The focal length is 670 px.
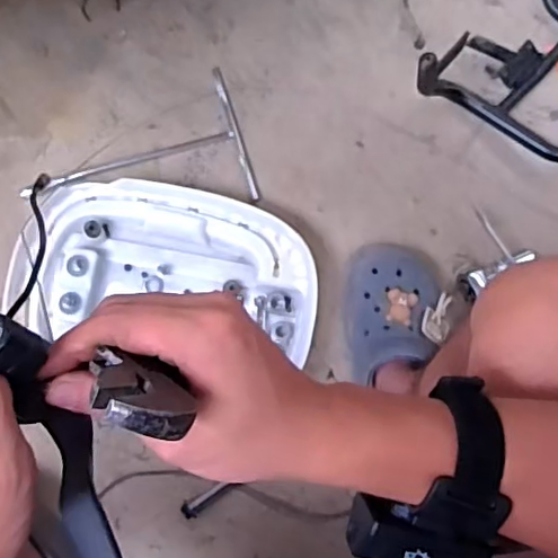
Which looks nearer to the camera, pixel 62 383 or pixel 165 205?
pixel 62 383

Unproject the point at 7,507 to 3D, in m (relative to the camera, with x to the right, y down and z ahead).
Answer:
(-0.110, 0.093, 0.258)

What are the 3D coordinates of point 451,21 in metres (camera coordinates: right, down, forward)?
(0.212, -0.318, 0.889)

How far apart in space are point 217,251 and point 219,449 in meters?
0.54

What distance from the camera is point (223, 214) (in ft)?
2.65

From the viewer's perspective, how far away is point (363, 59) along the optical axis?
0.88m

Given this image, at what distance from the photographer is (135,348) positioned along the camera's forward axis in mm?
275

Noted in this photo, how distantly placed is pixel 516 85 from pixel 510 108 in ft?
0.09

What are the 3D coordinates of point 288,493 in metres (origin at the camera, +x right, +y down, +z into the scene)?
(0.009, 0.252, 0.774)

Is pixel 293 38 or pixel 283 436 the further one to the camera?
pixel 293 38

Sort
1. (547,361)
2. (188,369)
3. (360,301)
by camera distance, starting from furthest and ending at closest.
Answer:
(360,301), (547,361), (188,369)

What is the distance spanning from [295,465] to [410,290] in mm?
501

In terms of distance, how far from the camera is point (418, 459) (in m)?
0.30

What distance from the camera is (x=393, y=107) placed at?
869mm

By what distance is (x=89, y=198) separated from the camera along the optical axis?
31.94 inches

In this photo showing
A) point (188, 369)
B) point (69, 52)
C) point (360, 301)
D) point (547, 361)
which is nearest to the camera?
point (188, 369)

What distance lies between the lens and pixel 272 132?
85.4 cm

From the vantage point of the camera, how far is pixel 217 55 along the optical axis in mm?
878

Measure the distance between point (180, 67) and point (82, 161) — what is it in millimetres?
177

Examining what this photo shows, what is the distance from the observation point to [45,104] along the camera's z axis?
33.47 inches

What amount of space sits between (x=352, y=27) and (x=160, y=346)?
28.02 inches

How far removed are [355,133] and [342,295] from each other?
8.05 inches
